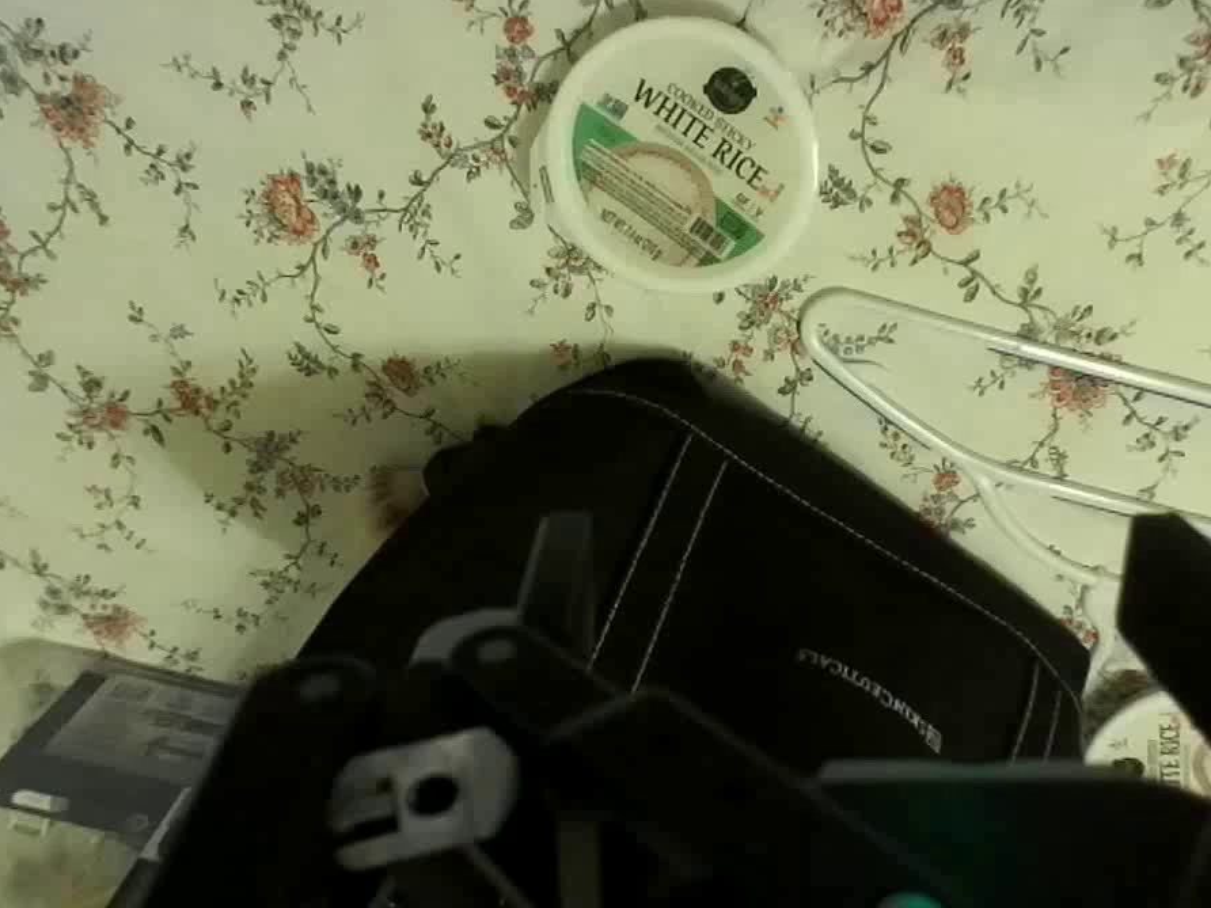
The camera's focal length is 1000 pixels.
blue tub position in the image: Blue tub not found.
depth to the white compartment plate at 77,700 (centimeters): Not found.
rice tub (x, y): 684,156
